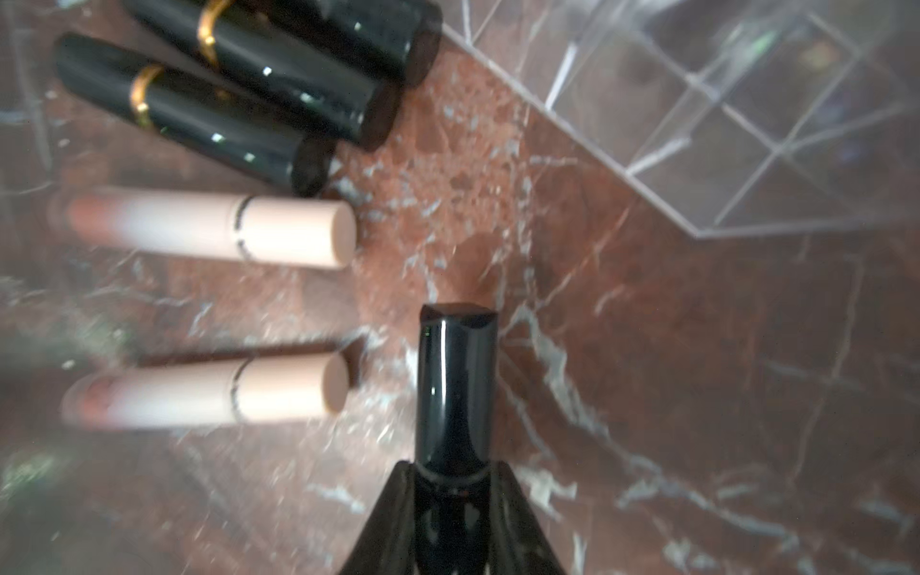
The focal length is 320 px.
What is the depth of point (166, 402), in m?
0.102
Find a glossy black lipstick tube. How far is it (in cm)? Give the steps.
Location: (228, 126)
Opposite edges: (177, 141), (204, 80)
Span in the image = √((204 − 177)² + (141 − 80)²) = 67 px
Real span ≈ 1.8 cm
Distance = focal length × real span ÷ span in the image = 320 × 1.8 ÷ 67 = 8.6 cm
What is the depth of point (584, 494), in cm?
10.7
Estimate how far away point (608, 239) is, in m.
0.098
